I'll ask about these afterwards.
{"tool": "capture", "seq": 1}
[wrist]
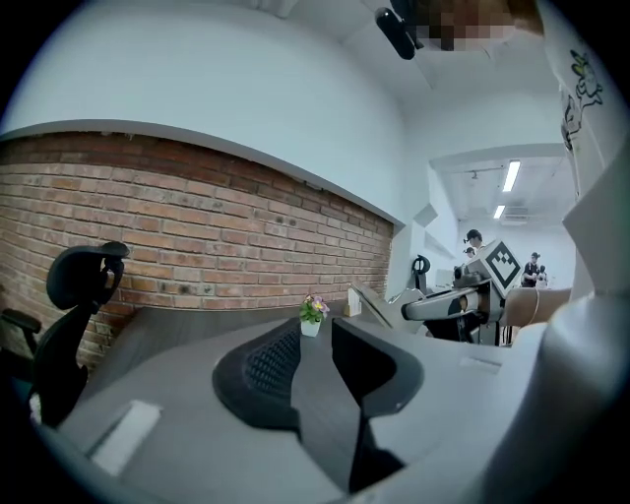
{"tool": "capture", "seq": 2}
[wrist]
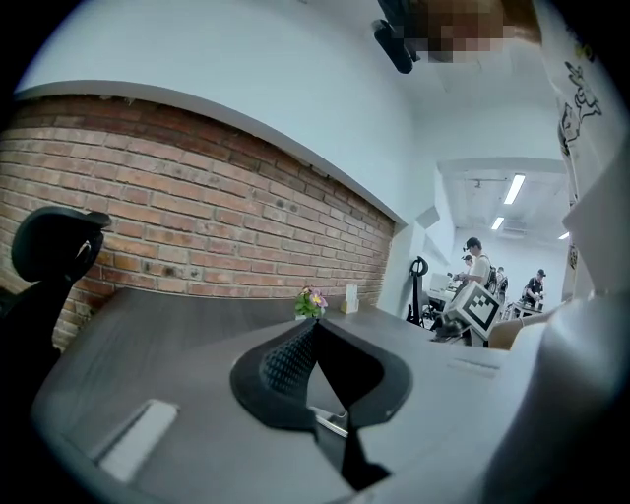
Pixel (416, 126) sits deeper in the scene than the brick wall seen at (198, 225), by 79.5 centimeters.
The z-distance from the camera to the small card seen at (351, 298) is 71.4 centimeters.
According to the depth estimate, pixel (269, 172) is 57.5 centimeters from the camera.
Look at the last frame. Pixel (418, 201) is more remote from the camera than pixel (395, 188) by 20.8 centimeters.
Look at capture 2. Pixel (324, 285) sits 86.5 centimeters from the camera.
